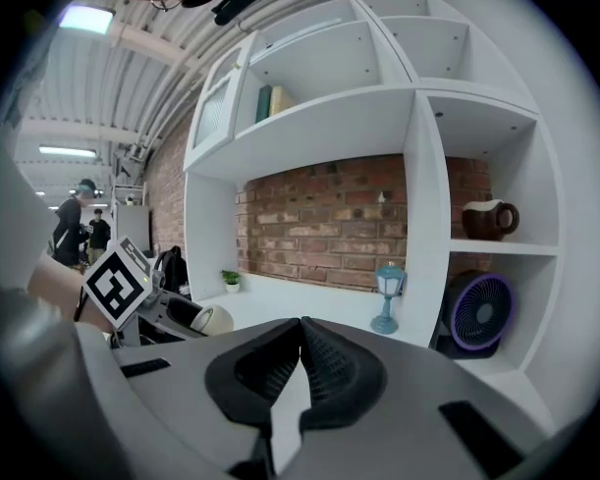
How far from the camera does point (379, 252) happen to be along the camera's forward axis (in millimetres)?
484

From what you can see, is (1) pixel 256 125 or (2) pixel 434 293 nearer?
(2) pixel 434 293

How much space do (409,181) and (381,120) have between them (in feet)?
0.553

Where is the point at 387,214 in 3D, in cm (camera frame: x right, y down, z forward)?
(29.9, -8.9, 46.7)

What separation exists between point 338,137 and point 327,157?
111 millimetres

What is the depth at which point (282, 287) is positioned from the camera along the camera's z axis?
57.3 cm

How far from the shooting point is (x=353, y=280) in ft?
1.734

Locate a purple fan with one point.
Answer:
(480, 312)

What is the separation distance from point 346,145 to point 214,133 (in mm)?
382

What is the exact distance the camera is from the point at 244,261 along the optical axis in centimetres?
78.7

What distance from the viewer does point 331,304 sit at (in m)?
0.481

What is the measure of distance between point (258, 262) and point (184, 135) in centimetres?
168.7

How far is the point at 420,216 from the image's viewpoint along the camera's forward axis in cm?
25.2

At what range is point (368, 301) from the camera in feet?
1.388

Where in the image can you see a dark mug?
(490, 220)

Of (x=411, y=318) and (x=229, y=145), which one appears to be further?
(x=229, y=145)

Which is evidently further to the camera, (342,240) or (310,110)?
(342,240)

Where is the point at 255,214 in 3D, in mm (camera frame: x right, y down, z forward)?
(-222, -129, 728)

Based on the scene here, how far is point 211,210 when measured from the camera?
578 mm
